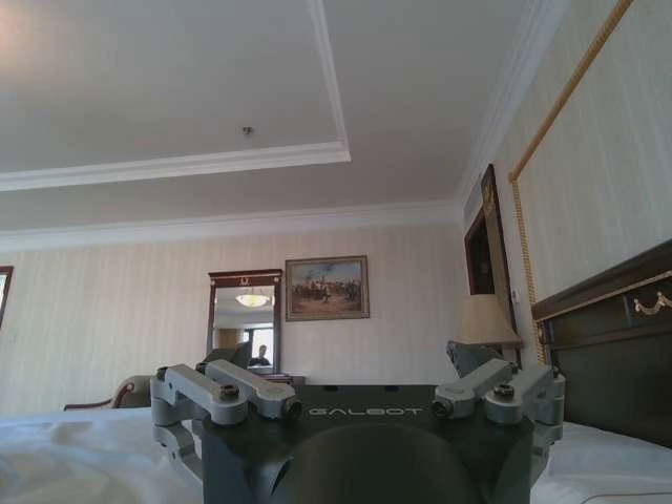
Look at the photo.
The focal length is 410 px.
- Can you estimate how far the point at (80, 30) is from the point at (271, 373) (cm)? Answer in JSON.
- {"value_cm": 289}
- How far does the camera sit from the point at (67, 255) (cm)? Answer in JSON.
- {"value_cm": 445}
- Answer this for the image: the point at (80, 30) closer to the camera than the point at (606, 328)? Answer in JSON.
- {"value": false}
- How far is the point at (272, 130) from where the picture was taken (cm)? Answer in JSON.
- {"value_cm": 304}
